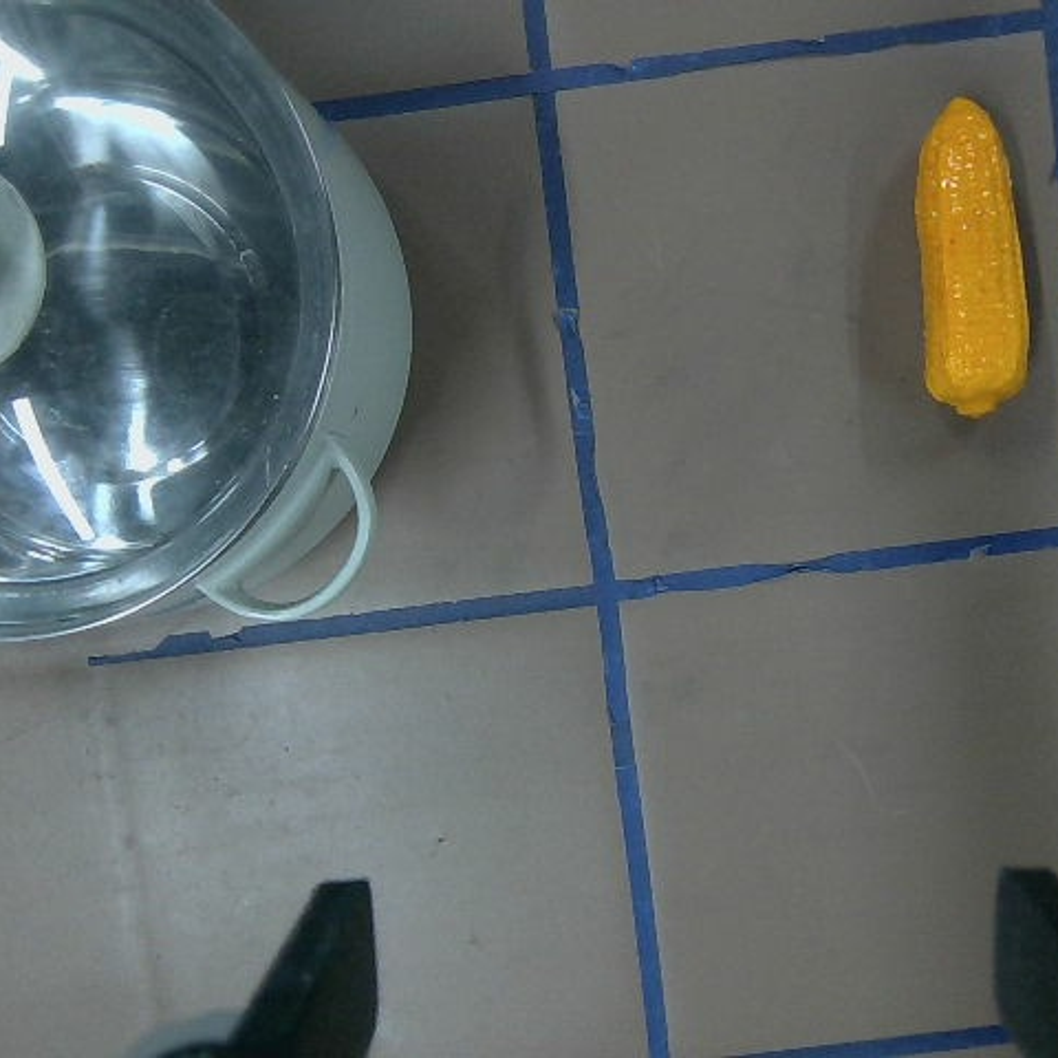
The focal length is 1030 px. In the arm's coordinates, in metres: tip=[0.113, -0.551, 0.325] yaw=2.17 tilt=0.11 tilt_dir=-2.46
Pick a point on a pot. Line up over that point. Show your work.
Pot: pixel (115, 333)
Spot straight below the gripper: (637, 653)
Offset right in the picture: about -0.189 m
Offset up in the picture: about 0.133 m
Picture right, in the arm's axes = (cos(yaw), sin(yaw)) = (cos(2.17), sin(2.17)) = (-0.564, 0.826)
Picture up, in the arm's axes = (-sin(yaw), cos(yaw)) = (-0.826, -0.564)
Move = offset right * picture right + offset up * picture up = -0.189 * (-0.564, 0.826) + 0.133 * (-0.826, -0.564) = (-0.003, -0.231) m
Target = tip + move = (0.113, -0.551) + (-0.003, -0.231) = (0.110, -0.782) m
Length of the move = sqrt((-0.003)^2 + (-0.231)^2) = 0.231 m
Lined up before moving (within 0.02 m)? 0.231 >= 0.02, so no
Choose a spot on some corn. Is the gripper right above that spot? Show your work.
Corn: pixel (973, 254)
Spot straight below the gripper: (637, 653)
Offset right in the picture: about 0.146 m
Offset up in the picture: about 0.173 m
Picture right, in the arm's axes = (cos(yaw), sin(yaw)) = (cos(2.17), sin(2.17)) = (-0.564, 0.826)
Picture up, in the arm's axes = (-sin(yaw), cos(yaw)) = (-0.826, -0.564)
Move = offset right * picture right + offset up * picture up = 0.146 * (-0.564, 0.826) + 0.173 * (-0.826, -0.564) = (-0.225, 0.023) m
Target = tip + move = (0.113, -0.551) + (-0.225, 0.023) = (-0.112, -0.528) m
Length of the move = sqrt((-0.225)^2 + 0.023^2) = 0.226 m
Lined up (within 0.02 m)? 0.226 >= 0.02, so no
